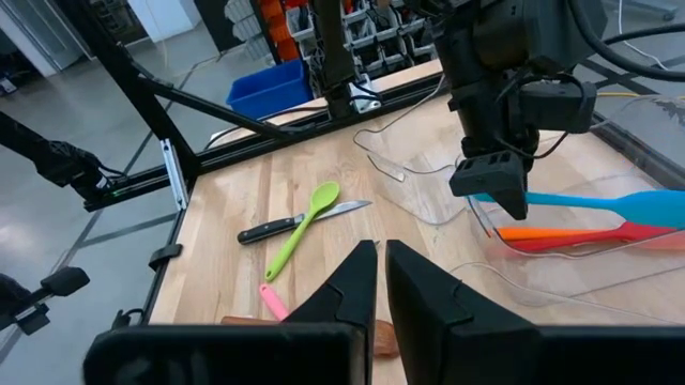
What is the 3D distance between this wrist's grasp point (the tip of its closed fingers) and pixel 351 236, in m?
0.411

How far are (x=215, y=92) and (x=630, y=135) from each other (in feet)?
12.266

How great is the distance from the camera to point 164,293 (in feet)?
1.782

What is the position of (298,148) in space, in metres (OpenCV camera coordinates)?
(-0.099, -0.103, 0.756)

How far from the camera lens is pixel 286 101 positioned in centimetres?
232.1

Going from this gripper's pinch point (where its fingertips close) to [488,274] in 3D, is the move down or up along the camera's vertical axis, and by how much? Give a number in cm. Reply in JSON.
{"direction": "down", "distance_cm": 7.5}

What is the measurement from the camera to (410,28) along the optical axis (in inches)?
88.60

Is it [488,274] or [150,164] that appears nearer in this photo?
[488,274]

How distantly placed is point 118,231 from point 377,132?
2364mm

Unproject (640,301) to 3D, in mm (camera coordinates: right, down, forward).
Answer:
(296, 105, 341)

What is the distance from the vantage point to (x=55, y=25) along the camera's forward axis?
5.125m

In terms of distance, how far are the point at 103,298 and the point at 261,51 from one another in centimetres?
209.0

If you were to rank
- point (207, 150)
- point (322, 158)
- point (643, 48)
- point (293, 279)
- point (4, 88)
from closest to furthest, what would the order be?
point (293, 279) < point (322, 158) < point (207, 150) < point (643, 48) < point (4, 88)

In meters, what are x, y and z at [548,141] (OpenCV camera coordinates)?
(0.323, -0.085, 0.542)

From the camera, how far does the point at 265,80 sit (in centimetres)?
261.8

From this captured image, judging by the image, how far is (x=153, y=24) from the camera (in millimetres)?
5093

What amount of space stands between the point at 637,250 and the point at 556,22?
288mm

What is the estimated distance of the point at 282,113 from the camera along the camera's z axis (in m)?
0.895

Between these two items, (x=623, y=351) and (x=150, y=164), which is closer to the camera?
(x=623, y=351)

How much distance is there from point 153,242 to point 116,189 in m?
1.529

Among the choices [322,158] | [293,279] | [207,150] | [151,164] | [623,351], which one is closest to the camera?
[623,351]

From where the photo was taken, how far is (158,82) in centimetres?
65.5

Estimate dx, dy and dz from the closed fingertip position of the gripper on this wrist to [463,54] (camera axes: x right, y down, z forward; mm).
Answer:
(95, -142, 191)

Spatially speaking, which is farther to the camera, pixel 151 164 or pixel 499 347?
pixel 151 164

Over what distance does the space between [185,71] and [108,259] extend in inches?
125.75

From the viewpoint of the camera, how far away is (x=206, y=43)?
5103 millimetres

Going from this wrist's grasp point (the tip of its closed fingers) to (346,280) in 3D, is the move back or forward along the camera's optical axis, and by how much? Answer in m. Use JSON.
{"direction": "back", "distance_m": 0.034}
